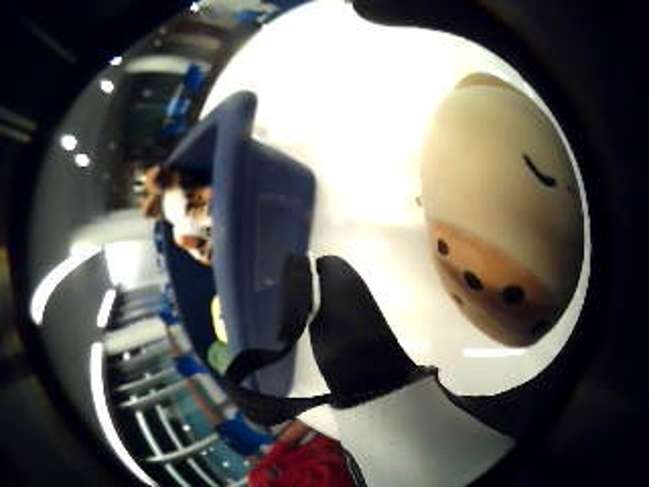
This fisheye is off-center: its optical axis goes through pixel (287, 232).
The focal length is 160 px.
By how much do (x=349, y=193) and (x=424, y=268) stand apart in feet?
0.318

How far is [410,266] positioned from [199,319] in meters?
0.386

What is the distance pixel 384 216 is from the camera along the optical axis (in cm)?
12.5

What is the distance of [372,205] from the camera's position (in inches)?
5.15

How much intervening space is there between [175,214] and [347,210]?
207mm

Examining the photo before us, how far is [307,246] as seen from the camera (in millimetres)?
161

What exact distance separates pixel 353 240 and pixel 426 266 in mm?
72

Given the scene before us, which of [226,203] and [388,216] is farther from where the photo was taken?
[388,216]

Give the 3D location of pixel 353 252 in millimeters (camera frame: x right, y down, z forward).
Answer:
(64, 19, 147)

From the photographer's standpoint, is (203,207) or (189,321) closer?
(203,207)

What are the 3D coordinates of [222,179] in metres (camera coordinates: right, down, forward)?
(-0.036, -0.029, 0.078)

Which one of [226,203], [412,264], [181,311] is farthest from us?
[181,311]

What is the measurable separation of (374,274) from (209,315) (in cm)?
34.1

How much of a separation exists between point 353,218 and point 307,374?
0.262 m

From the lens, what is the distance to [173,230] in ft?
0.779

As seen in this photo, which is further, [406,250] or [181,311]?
[181,311]

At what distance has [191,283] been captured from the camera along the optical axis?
0.273 meters

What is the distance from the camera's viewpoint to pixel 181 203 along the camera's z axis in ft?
0.565

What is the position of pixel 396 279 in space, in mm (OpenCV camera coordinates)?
(98, 41, 122)

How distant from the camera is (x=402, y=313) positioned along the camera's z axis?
0.119 m

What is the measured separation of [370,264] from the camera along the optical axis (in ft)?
0.451

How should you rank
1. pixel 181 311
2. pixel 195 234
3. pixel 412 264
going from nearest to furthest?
pixel 412 264 → pixel 195 234 → pixel 181 311

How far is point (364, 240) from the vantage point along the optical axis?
5.48 inches
